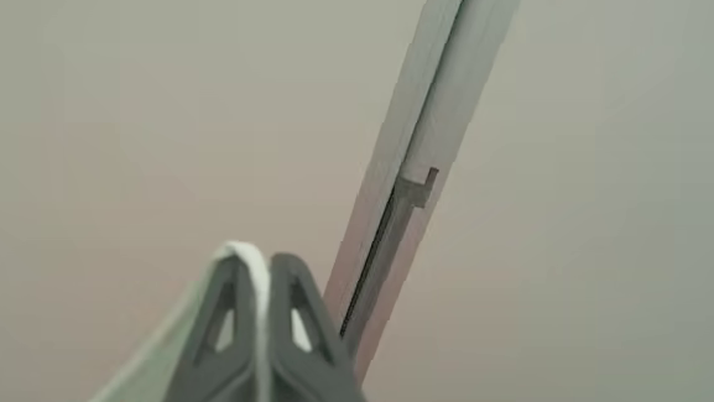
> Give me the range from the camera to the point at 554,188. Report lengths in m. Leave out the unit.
0.558
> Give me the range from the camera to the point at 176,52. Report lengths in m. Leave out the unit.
0.398
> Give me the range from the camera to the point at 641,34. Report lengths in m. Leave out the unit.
0.538
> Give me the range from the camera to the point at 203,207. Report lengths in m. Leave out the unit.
0.436
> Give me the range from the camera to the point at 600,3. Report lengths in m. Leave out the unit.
0.514
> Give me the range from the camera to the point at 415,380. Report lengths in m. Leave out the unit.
0.573
